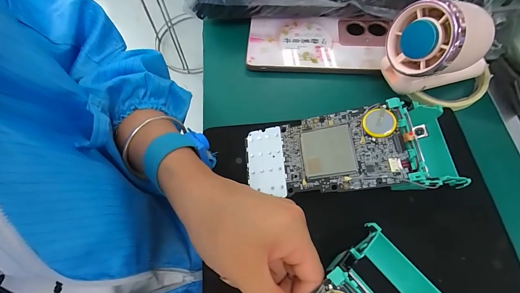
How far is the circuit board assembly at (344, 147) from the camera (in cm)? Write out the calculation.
Opposite edges: (247, 152), (446, 142)
Physical size parallel to the image plane: about 17.4 cm
Size in pixels = sqrt((446 - 247)^2 + (152 - 142)^2) = 199 px
Focal length: about 260 px
Distance from the camera = focal length * physical size / size in pixels = 260 * 17.4 / 199 = 22.7 cm
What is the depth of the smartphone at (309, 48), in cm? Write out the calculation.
Opposite edges: (247, 42), (385, 48)
Physical size parallel to the image plane: about 15.7 cm
Size in pixels = sqrt((385 - 247)^2 + (48 - 42)^2) = 138 px
Distance from the camera = focal length * physical size / size in pixels = 260 * 15.7 / 138 = 29.6 cm
